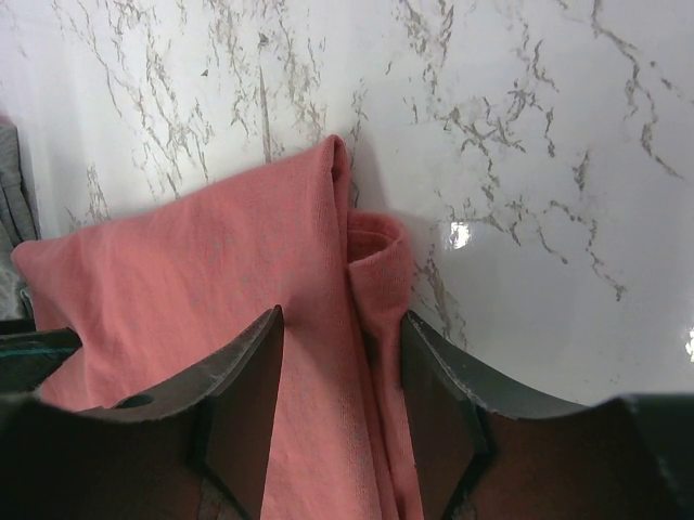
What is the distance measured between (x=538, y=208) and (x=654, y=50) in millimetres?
45

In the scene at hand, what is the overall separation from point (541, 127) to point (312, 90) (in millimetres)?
82

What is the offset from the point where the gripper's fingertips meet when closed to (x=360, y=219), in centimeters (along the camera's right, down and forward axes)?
(0.7, -3.5, 0.1)

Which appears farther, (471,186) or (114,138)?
(114,138)

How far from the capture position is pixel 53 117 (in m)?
0.28

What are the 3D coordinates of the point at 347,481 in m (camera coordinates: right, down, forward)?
(0.001, 0.074, 0.141)

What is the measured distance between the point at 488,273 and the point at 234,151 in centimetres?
12.0

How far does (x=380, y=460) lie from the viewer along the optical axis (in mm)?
145

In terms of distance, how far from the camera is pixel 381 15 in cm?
13.7

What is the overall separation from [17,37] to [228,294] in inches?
10.39

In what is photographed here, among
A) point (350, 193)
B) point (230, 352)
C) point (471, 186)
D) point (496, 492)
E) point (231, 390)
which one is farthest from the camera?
point (350, 193)

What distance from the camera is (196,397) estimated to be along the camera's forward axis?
76 mm

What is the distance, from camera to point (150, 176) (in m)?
0.23

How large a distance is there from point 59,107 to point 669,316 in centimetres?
33.3

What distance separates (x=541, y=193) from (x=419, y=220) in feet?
0.13

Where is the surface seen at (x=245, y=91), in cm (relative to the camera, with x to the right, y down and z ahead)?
(-4.2, -7.1, 17.7)

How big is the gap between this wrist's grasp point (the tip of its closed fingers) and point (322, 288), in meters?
0.01

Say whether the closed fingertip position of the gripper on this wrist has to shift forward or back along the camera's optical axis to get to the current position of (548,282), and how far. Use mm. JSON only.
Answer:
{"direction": "back", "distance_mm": 26}

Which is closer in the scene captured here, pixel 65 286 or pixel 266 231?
pixel 266 231

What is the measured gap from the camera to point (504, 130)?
122 mm

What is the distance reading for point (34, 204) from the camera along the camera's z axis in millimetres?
320

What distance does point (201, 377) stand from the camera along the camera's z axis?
88mm

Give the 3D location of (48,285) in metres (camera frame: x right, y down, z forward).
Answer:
(-0.173, 0.014, 0.245)

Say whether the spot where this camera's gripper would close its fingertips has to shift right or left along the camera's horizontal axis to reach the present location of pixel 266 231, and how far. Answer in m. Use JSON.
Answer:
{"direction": "left", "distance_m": 0.028}

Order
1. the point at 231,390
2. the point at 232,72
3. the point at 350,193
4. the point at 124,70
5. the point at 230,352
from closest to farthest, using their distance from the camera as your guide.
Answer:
the point at 231,390 → the point at 230,352 → the point at 350,193 → the point at 232,72 → the point at 124,70

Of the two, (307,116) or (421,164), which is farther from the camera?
(307,116)

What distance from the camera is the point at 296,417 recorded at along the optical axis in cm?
15.4
